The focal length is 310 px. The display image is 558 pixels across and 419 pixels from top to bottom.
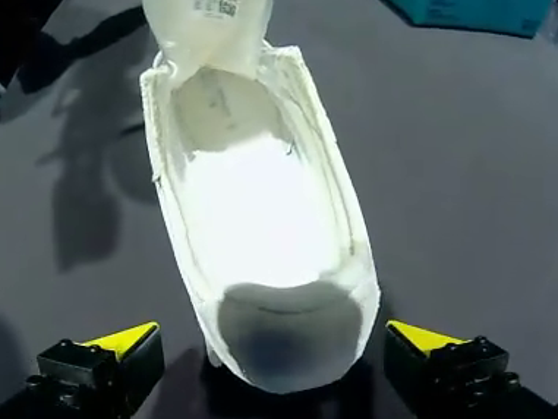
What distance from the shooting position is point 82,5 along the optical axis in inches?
17.85

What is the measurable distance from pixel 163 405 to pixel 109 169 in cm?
19.2

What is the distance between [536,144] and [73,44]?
637 millimetres

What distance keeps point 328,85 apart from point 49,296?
0.304 metres

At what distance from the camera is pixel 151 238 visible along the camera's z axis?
0.680 ft

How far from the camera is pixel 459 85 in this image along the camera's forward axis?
27.9cm

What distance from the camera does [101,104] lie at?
279 mm

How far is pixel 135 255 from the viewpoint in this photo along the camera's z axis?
201mm

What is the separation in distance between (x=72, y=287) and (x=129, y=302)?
0.054 m

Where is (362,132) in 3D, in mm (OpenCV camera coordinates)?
(69, -64, 246)

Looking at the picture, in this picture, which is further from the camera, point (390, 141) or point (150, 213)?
point (390, 141)

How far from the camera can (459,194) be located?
217mm

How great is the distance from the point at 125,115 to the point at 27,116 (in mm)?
174

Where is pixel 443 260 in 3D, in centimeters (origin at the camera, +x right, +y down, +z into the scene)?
(11.4, 3.5, 19.3)

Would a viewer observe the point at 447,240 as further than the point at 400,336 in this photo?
Yes

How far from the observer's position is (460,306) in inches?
6.98

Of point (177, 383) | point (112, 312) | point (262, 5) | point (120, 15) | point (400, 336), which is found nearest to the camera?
point (400, 336)

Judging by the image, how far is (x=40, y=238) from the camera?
0.209 meters

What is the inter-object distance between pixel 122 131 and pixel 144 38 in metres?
0.175

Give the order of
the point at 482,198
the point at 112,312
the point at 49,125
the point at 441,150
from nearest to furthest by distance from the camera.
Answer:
the point at 112,312, the point at 482,198, the point at 441,150, the point at 49,125

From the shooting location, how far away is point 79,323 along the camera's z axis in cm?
17.8

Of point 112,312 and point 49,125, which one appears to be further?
point 49,125

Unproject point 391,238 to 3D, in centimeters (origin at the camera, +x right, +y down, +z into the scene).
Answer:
(7.7, 1.9, 20.3)
